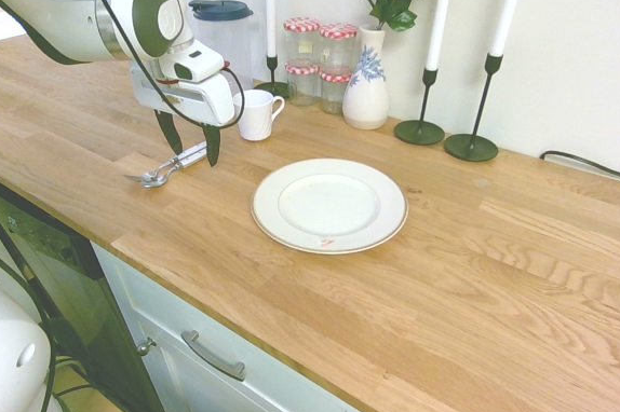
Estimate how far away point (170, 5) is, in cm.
54.1
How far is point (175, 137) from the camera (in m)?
0.78
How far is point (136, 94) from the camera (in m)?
0.74
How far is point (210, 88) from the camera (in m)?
0.64
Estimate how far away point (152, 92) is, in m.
0.71
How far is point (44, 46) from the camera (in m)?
0.53
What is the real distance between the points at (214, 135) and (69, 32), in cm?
26.3
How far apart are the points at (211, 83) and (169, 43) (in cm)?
10.2
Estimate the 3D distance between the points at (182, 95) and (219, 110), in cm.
7.5
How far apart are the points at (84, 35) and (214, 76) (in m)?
0.18
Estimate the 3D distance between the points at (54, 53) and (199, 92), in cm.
19.5
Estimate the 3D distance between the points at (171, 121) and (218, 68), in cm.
17.1
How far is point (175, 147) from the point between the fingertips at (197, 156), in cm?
4.4
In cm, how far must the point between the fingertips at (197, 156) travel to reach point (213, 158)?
5.3
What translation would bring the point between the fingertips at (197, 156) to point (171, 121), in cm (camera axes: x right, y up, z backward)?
-3.9, 6.1, 2.8
